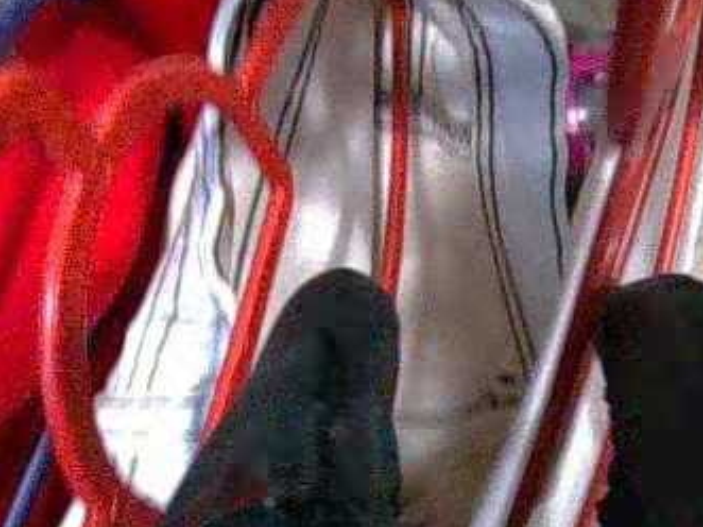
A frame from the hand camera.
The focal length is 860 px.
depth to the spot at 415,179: 8.8 inches
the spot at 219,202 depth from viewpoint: 7.3 inches
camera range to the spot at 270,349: 3.3 inches
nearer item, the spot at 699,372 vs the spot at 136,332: The spot at 699,372
